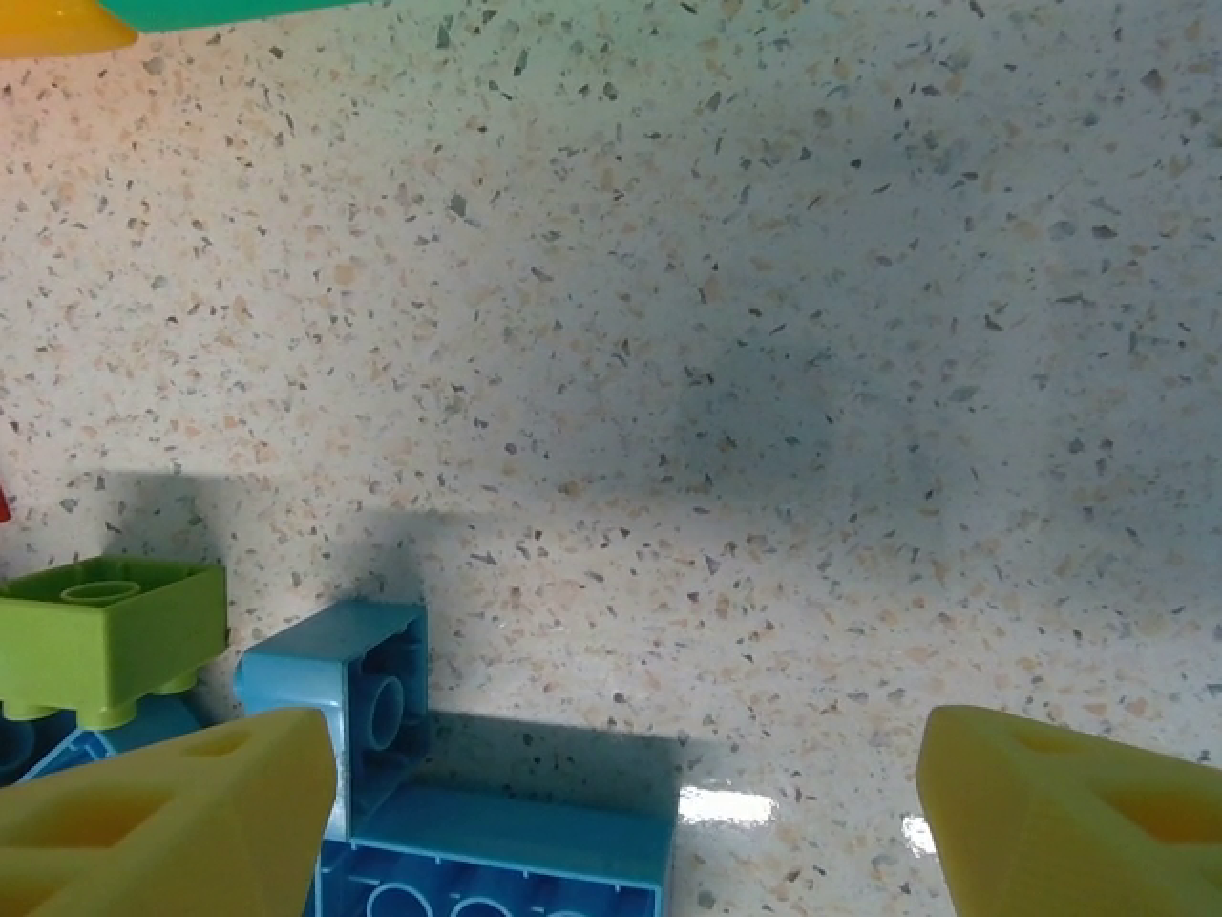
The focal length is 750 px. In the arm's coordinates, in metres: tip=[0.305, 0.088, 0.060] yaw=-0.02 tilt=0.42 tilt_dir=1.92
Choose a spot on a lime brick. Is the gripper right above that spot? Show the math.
Lime brick: pixel (105, 631)
Spot straight below the gripper: (666, 629)
Offset right in the picture ≈ -0.095 m
Offset up in the picture ≈ 0.004 m
Picture right, in the arm's axes = (cos(yaw), sin(yaw)) = (cos(-0.02), sin(-0.02)) = (1.000, -0.020)
Picture up, in the arm's axes = (-sin(yaw), cos(yaw)) = (0.020, 1.000)
Move = offset right * picture right + offset up * picture up = -0.095 * (1.000, -0.020) + 0.004 * (0.020, 1.000) = (-0.095, 0.006) m
Target = tip + move = (0.305, 0.088) + (-0.095, 0.006) = (0.210, 0.094) m
Length of the move = sqrt((-0.095)^2 + 0.006^2) = 0.095 m
Lined up (within 0.02 m)? 0.095 >= 0.02, so no
